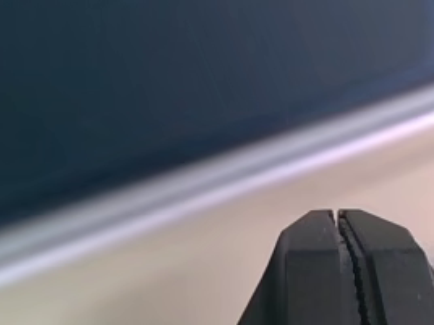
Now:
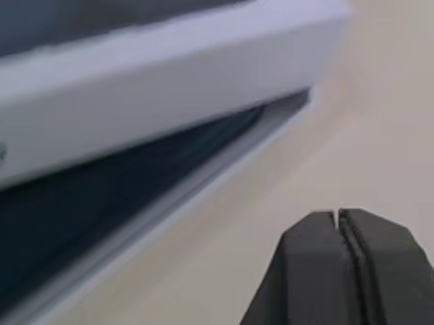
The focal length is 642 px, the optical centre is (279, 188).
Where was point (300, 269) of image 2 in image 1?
on the gripper
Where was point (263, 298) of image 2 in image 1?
on the gripper
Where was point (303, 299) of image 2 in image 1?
on the gripper
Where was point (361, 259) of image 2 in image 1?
on the gripper
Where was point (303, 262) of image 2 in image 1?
on the gripper
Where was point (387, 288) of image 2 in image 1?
on the gripper
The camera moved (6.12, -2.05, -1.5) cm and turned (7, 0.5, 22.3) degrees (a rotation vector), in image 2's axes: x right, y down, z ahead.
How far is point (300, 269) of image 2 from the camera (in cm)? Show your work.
In image 1: it moves with the camera, so can't triangulate
Depth by eye ≈ 7.5 cm
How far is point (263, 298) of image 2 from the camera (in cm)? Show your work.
In image 1: it moves with the camera, so can't triangulate
Depth by eye ≈ 7.5 cm
